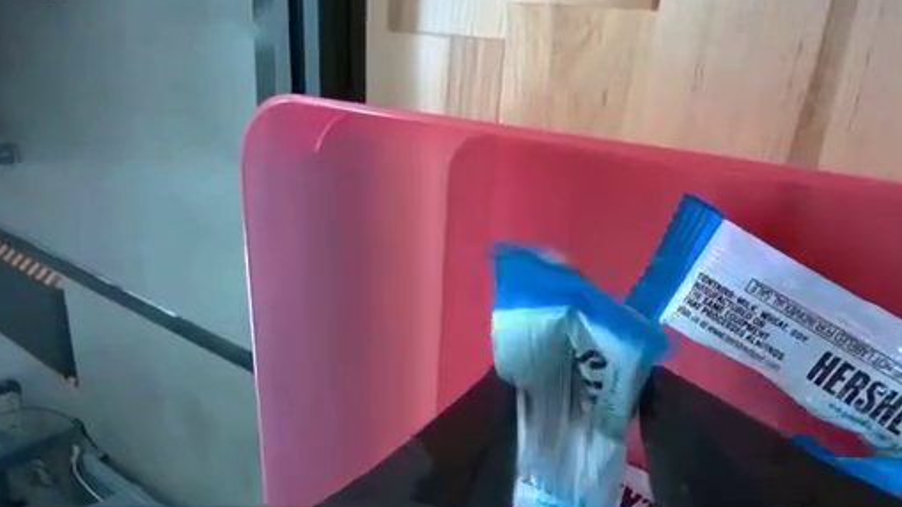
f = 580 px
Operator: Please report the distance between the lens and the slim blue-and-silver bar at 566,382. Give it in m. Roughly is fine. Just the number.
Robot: 0.10
